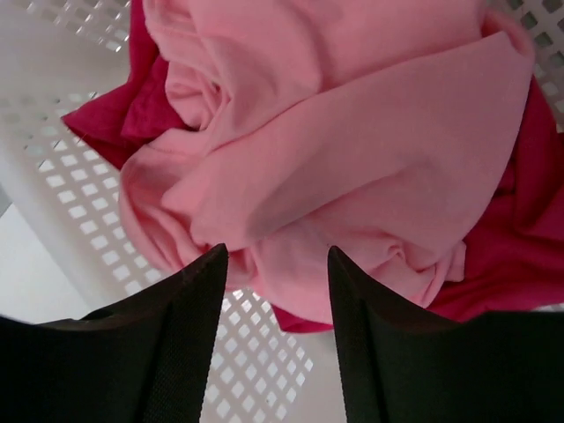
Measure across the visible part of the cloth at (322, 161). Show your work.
Actual size: about 19.9 cm
Endpoints: (128, 161), (506, 161)
Size in pixels = 506 - 128 = 378 px
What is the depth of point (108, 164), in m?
0.212
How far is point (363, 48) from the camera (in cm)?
14.2
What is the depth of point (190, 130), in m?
0.198
